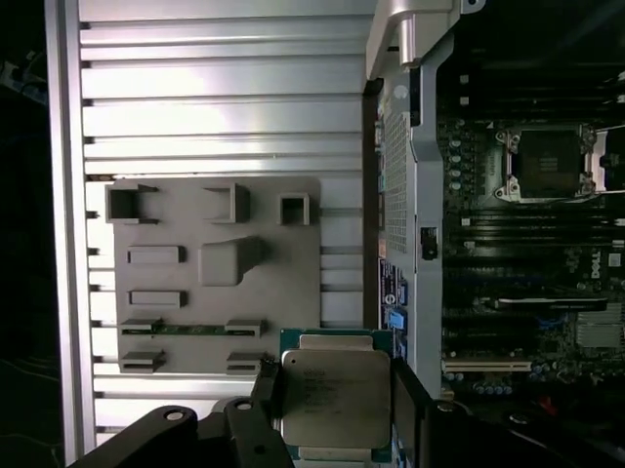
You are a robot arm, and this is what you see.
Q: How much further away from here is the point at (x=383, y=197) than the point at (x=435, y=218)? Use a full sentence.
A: The depth gap between the point at (x=435, y=218) and the farther point at (x=383, y=197) is 125 mm.
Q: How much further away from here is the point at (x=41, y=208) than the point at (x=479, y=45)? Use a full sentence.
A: The depth gap between the point at (x=479, y=45) and the farther point at (x=41, y=208) is 905 mm.
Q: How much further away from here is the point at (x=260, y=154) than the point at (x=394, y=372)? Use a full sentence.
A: The depth gap between the point at (x=394, y=372) and the farther point at (x=260, y=154) is 259 mm.
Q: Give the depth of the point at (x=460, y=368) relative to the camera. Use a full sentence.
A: From the lens, the point at (x=460, y=368) is about 381 mm away.
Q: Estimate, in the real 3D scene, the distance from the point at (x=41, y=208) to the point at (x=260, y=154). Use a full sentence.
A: Measured in 3D, the distance from the point at (x=41, y=208) to the point at (x=260, y=154) is 1155 mm.
